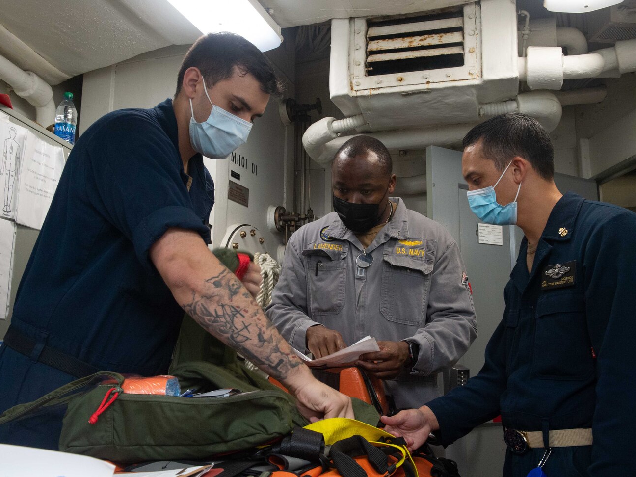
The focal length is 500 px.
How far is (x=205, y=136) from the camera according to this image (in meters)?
1.52

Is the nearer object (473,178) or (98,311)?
(98,311)

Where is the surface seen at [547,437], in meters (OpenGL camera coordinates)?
(0.61, -0.53, -1.31)

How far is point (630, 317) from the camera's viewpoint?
1155 mm

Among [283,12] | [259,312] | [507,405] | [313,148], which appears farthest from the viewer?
[313,148]

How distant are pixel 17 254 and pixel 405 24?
8.50 ft

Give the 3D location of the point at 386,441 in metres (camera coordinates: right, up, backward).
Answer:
(0.16, -0.48, -1.17)

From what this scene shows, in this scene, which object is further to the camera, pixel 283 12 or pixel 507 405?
pixel 283 12

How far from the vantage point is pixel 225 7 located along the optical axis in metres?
2.77

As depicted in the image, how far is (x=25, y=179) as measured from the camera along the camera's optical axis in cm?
243

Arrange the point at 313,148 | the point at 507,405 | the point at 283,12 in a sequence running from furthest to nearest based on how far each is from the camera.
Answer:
the point at 313,148 > the point at 283,12 > the point at 507,405

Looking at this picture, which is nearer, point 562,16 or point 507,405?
point 507,405

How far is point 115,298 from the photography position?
3.73ft

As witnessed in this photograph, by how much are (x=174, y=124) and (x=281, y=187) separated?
2.93m

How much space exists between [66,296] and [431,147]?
2.88 metres

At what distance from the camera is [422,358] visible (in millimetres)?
1896

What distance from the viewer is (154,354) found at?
1203 mm

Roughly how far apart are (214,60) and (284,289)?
1.14 m

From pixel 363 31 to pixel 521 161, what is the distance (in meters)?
2.01

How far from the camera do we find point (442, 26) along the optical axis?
124 inches

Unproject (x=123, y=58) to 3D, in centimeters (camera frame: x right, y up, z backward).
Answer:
(-124, 116, -326)

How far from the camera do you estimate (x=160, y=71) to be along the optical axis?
3.44 metres

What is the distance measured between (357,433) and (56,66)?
3.12m
